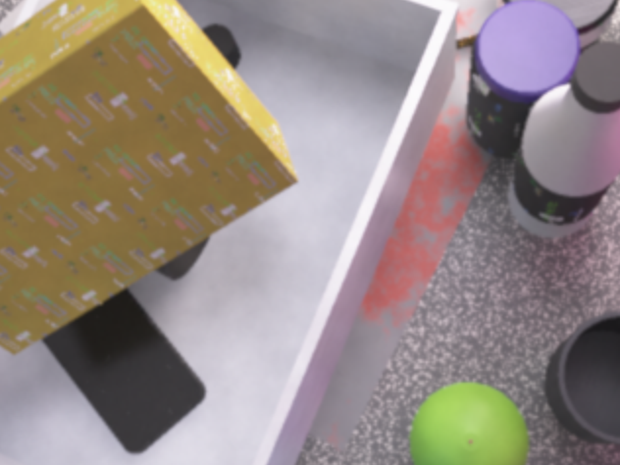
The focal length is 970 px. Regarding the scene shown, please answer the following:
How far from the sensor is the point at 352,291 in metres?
0.61

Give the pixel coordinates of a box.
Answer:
(57, 161)

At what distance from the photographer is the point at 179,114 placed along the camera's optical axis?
515 millimetres

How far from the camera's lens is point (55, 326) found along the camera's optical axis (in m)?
0.60

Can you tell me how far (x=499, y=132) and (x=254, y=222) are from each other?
0.19 metres

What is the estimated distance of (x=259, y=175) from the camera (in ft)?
1.83

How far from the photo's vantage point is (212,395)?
2.209 feet

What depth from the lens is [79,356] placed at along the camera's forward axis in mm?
683

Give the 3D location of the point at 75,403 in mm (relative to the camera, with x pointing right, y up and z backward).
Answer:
(-166, -121, -685)

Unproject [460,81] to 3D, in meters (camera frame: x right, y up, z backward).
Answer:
(0.109, 0.110, -0.703)

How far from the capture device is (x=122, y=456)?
2.205 ft

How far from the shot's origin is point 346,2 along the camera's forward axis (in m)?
0.64
